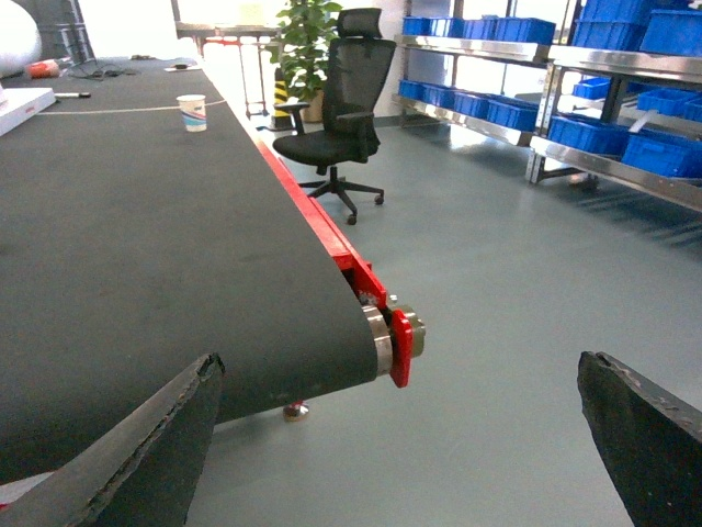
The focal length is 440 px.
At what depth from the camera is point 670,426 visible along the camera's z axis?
0.246ft

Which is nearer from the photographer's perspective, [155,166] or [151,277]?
[151,277]

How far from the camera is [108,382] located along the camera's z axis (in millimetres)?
408

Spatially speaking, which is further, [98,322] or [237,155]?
[237,155]

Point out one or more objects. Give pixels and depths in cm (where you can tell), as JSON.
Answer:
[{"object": "black office chair", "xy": [335, 122]}, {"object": "red end bracket", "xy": [403, 346], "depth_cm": 49.5}]

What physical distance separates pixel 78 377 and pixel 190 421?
405 millimetres

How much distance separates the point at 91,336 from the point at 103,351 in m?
0.03

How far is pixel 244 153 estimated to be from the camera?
104.0 centimetres

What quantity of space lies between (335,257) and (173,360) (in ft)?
0.85

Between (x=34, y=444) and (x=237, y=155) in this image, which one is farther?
(x=237, y=155)

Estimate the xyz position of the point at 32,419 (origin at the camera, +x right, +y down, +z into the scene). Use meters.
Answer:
(-0.279, 0.127, 0.379)

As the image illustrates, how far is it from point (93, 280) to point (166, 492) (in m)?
0.56

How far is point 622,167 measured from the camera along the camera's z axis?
2.45 m

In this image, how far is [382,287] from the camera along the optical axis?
0.55 meters

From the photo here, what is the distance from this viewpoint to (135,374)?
41.7 centimetres

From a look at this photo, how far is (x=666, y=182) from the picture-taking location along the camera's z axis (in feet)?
7.40

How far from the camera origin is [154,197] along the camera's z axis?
80.3 centimetres

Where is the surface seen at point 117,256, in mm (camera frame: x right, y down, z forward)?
(-329, -22, 606)
